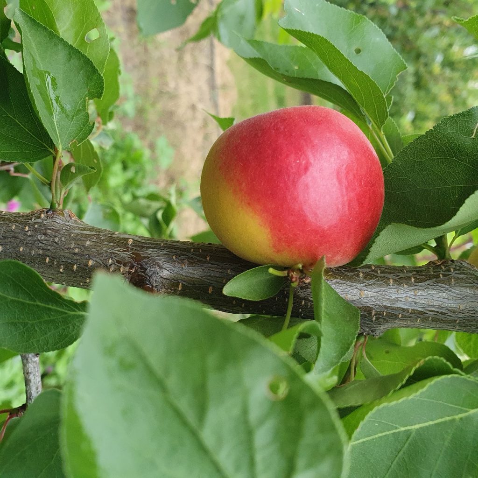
What's the distance to the green leaf near (59, 82) from the camera position? Tell me briefly. -> Somewhere near 21.3 centimetres.
nearer the camera? the apple near (294, 187) or the thin green stem near (55, 180)
Answer in a sentence. -> It's the apple.
Length of the straight line joining the thin green stem near (55, 180) and the green leaf near (59, 82)? Tell me briefly. -> Approximately 3.7 centimetres.
Which is further off, the spot at (250, 383) or the spot at (378, 47)? Answer in a sentence. -> The spot at (378, 47) is further away.
